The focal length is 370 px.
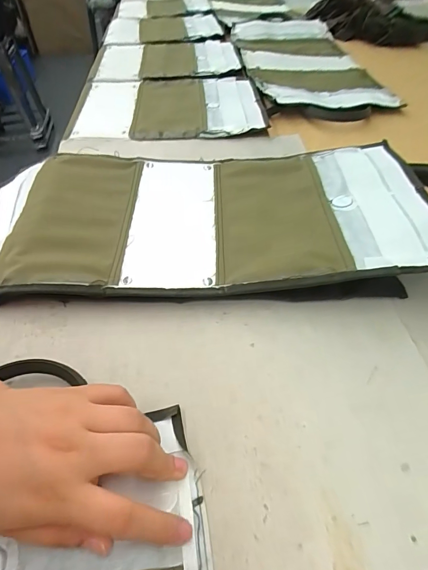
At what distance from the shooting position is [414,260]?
31.8cm

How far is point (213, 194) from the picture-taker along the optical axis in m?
0.437

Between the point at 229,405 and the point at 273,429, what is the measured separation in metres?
0.036

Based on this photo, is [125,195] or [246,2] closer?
[125,195]

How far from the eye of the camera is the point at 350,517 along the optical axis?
0.231m

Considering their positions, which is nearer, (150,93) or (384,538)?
(384,538)

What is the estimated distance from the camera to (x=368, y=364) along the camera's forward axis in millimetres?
306

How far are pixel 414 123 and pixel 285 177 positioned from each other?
0.352 m

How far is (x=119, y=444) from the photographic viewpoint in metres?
0.211

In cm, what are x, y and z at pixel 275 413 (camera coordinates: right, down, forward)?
(4.6, 9.6, 27.6)

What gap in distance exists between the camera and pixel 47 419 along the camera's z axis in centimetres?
21.0

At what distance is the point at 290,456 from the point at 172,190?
31.0cm

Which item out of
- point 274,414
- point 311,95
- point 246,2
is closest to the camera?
point 274,414

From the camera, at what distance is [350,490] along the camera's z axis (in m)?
0.240

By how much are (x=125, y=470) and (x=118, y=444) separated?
0.014 meters

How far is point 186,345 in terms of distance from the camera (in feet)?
1.028

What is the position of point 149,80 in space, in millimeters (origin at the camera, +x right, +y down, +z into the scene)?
(-128, -408, 737)

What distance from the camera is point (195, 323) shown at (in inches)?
12.96

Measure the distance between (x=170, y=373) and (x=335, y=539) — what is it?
154 millimetres

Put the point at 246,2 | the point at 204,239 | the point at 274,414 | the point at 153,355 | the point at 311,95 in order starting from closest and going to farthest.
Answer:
the point at 274,414 → the point at 153,355 → the point at 204,239 → the point at 311,95 → the point at 246,2

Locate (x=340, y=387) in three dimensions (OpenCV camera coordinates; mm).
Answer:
(99, 80, 290)

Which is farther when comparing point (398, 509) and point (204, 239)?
point (204, 239)

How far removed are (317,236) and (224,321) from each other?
0.403 feet
